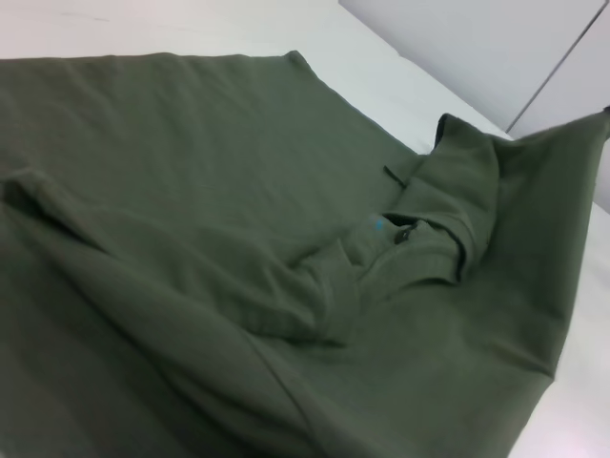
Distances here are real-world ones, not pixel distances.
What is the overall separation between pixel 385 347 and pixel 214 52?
0.375 m

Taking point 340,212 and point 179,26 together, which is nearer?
point 340,212

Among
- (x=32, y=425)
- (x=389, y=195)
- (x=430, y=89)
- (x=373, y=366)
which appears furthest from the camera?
(x=430, y=89)

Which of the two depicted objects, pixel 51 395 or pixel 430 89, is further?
pixel 430 89

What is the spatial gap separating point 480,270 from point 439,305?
7.7cm

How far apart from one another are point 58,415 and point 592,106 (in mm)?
867

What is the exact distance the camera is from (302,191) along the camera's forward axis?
17.76 inches

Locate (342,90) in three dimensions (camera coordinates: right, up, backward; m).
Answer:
(0.052, 0.169, -0.689)

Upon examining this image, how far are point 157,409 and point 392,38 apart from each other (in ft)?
2.994

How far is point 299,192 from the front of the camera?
45.0 cm

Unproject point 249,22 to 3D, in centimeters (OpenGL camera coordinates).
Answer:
(-6.0, 25.8, -71.6)

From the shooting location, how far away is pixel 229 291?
31.3 centimetres

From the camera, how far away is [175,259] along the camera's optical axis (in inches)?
12.32

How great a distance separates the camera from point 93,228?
0.980 ft

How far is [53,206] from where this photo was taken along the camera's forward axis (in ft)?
0.972

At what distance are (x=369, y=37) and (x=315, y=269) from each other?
2.294ft

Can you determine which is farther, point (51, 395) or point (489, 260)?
point (489, 260)

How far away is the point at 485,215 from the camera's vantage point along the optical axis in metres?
0.497

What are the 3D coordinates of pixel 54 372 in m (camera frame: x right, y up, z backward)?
(-0.099, -0.057, -0.239)

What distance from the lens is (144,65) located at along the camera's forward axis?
485mm

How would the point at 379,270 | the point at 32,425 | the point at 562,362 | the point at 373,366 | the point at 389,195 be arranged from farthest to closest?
the point at 389,195 > the point at 562,362 > the point at 379,270 > the point at 373,366 > the point at 32,425

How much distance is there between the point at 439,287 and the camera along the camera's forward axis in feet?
1.413
